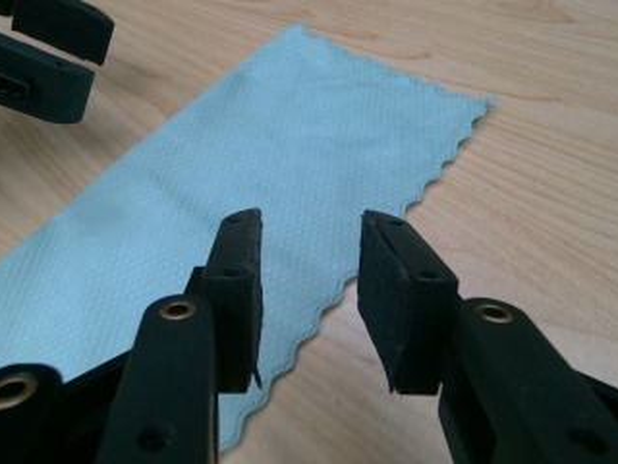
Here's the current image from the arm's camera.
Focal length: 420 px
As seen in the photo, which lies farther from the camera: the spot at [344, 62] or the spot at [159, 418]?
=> the spot at [344, 62]
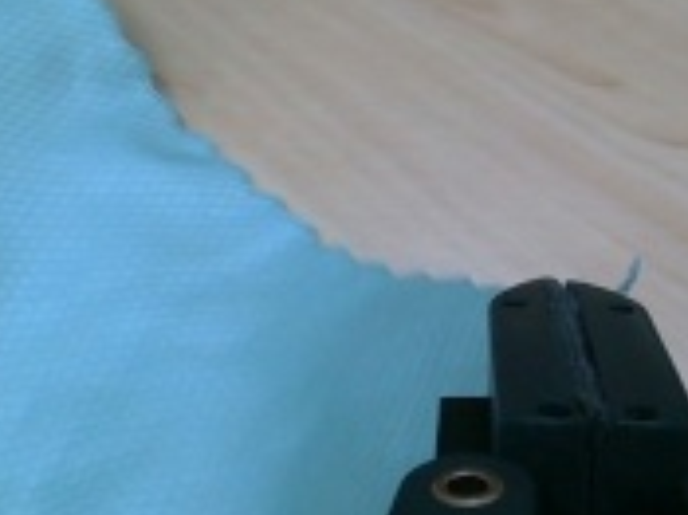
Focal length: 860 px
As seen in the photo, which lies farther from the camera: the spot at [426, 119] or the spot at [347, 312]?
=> the spot at [426, 119]
